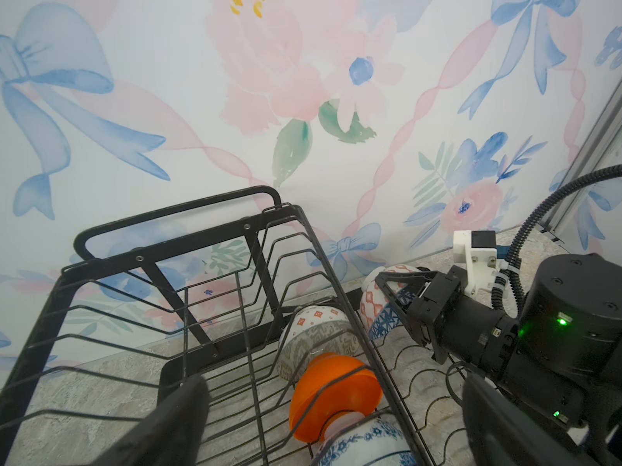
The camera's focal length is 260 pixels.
Input: right shift needed to reach the triangle bowl at (378,322)?
Output: yes
Input: right shift needed to reach the green bowl at (315,339)?
Output: no
Input: how do i move the hand so it points straight at the orange bowl at (332,392), left/right and up/down
Report lengths in m. Positive means right and down.
Output: (-0.001, 0.172)
Input: Along the approach axis only, how far from the fingertips to the orange bowl at (332,392), in m?
Output: 0.119
Input: From the tips of the fingers, how far forward along the approach axis is the green bowl at (315,339), in m?
Output: 0.165
